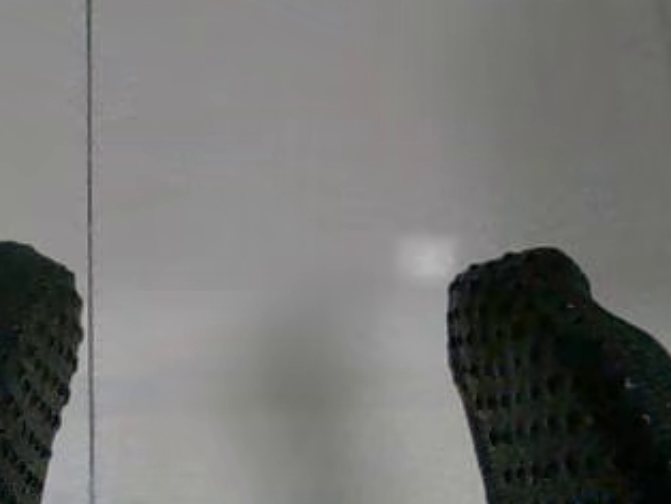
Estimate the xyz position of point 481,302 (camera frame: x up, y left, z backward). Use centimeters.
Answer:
(-0.5, -1.6, -9.8)

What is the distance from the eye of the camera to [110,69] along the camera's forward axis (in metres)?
0.704

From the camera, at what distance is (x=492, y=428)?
0.317ft

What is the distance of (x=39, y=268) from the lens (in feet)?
0.280

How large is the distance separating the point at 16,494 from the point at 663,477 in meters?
0.053

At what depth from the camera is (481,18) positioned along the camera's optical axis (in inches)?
33.32

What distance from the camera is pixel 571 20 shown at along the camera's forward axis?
2.851 ft

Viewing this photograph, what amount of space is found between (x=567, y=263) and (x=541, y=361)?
0.015 m

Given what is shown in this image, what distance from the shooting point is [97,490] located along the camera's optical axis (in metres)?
0.608

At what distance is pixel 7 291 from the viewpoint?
0.263 feet

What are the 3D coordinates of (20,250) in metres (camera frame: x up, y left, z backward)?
(0.000, 0.034, -0.089)

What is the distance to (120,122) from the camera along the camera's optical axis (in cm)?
69.2

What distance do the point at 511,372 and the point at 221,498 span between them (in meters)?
0.571

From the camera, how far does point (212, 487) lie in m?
0.628

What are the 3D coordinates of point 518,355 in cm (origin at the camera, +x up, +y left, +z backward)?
(-1.0, -1.8, -9.0)
